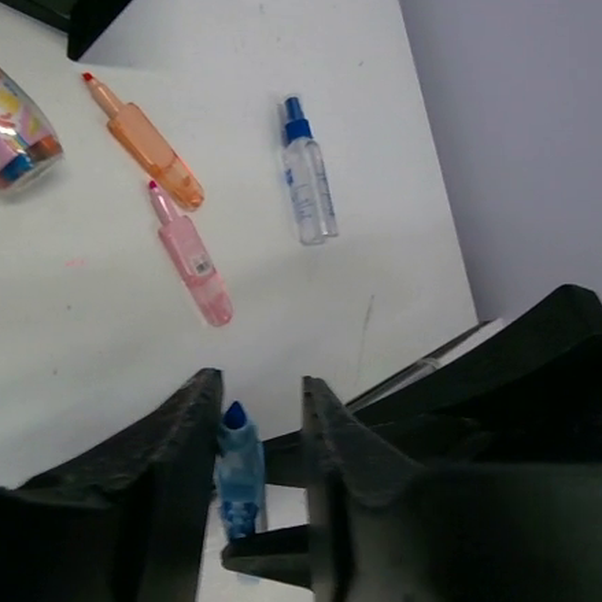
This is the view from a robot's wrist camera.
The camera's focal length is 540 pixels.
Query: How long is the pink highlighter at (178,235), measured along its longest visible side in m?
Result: 0.113 m
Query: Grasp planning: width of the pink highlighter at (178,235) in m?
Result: 0.025 m
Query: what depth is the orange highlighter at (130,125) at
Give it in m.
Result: 0.364 m
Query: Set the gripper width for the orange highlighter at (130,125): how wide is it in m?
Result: 0.025 m
